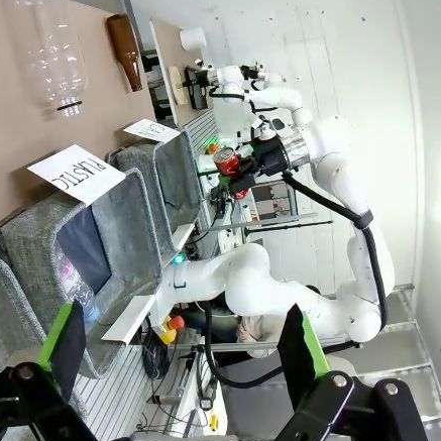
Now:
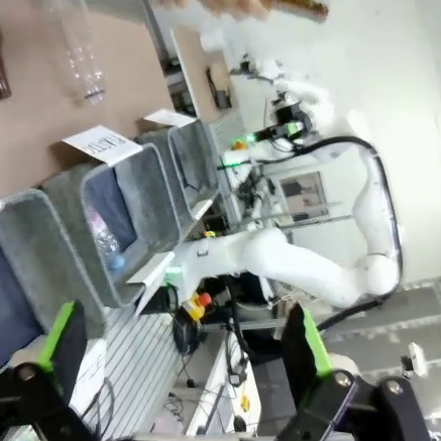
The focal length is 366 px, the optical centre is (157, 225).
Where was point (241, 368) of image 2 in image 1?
[211, 390]
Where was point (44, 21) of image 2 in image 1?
[14, 10]
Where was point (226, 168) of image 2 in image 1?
[201, 175]
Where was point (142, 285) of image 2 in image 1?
[122, 344]
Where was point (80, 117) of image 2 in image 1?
[50, 133]
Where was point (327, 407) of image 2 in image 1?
on the gripper
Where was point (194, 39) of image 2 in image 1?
[173, 34]
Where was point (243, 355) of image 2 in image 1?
[213, 376]
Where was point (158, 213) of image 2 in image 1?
[138, 247]
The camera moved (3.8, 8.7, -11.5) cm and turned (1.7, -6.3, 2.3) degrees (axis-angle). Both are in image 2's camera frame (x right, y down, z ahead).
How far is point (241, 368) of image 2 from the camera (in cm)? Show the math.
Same point in image 1: (211, 390)
Lens distortion: too large to triangulate
Depth by eye ~ 132.8 cm
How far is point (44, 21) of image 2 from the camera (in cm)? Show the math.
Same point in image 1: (14, 10)
Lens distortion: too large to triangulate
Depth by eye ~ 62.0 cm
